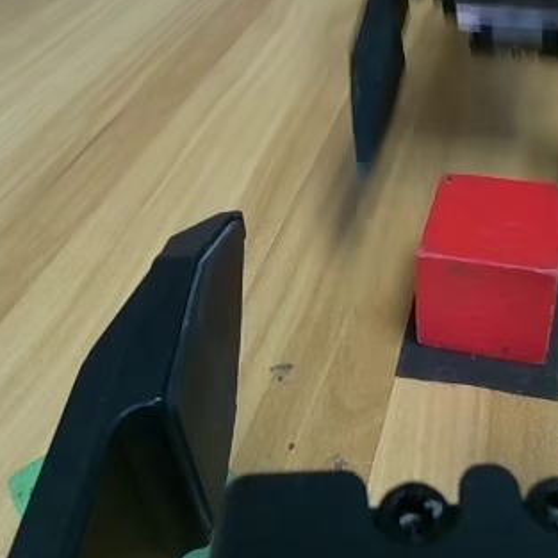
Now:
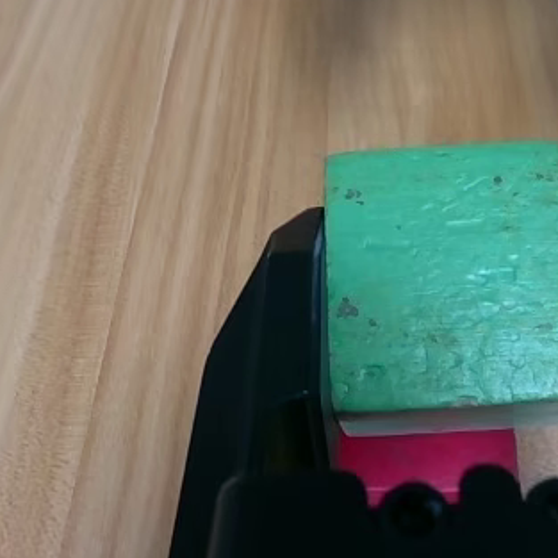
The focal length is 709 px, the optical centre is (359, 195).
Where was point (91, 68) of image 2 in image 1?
[292, 91]
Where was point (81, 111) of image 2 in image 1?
[281, 112]
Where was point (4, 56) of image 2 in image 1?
[233, 77]
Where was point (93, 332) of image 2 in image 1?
[270, 226]
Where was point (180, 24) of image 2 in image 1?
hidden
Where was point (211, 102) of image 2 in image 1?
hidden
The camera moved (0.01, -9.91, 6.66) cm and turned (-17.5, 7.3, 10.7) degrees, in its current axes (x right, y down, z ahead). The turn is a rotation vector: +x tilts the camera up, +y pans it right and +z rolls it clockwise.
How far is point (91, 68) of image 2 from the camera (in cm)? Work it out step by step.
In image 1: (292, 91)
Lens distortion: small
Corrected for the turn = (292, 91) rotated by (17.5, -7.3, -10.7) degrees = (145, -127)
Disparity in y = -127 - 68 = -195 px
Pixels from centre = -127 - 195 = -322 px
Depth = (focal length * move down - pixels from centre * move ahead) / disparity = (709 * (-9.91) - (-322) * 6.66) / (-195) = (-7026.19 - (-2144.52)) / (-195) = -4881.67 / (-195) = 25.0 cm
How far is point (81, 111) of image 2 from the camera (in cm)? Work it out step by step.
In image 1: (281, 112)
Lens distortion: small
Corrected for the turn = (281, 112) rotated by (17.5, -7.3, -10.7) degrees = (139, -100)
Disparity in y = -100 - 111 = -211 px
Pixels from centre = -100 - 195 = -295 px
Depth = (focal length * move down - pixels from centre * move ahead) / disparity = (709 * (-9.91) - (-295) * 6.66) / (-211) = (-7026.19 - (-1964.7)) / (-211) = -5061.49 / (-211) = 24.0 cm
